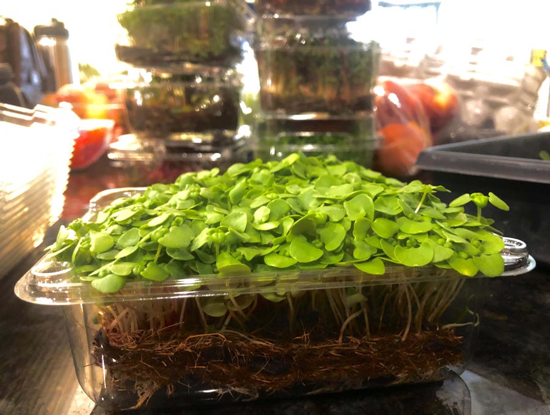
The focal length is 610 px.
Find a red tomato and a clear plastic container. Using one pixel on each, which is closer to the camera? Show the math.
Red tomato: at (436, 101), depth ≈ 77.9 cm
Clear plastic container: at (164, 158), depth ≈ 69.1 cm
Depths: 69.1 < 77.9
Closer: clear plastic container
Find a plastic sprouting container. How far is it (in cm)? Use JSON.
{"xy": [314, 66], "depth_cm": 65.5}
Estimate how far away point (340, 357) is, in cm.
39.5
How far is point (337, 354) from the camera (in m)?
0.394
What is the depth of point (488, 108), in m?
0.820
